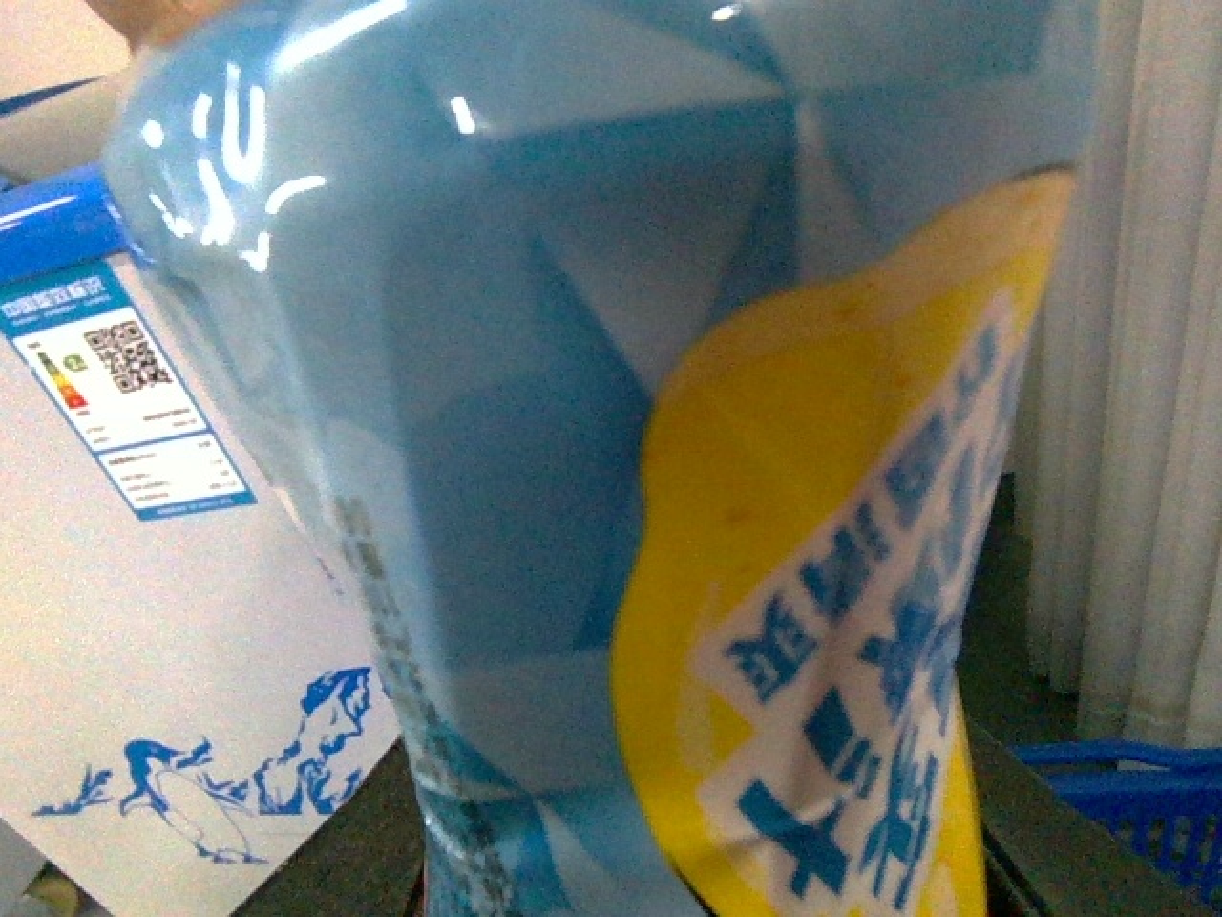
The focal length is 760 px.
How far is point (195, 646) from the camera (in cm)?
38.5
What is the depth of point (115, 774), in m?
0.468
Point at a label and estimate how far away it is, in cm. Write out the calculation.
Position in the image: (73, 323)
Edges: (42, 278), (197, 510)
Apparent size = sqrt((197 - 42)**2 + (510 - 278)**2) = 279 px
Actual size ~ 10.6 cm
Distance from the camera = focal length * actual size / apparent size = 760 * 10.6 / 279 = 28.9 cm
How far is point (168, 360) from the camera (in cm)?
28.3
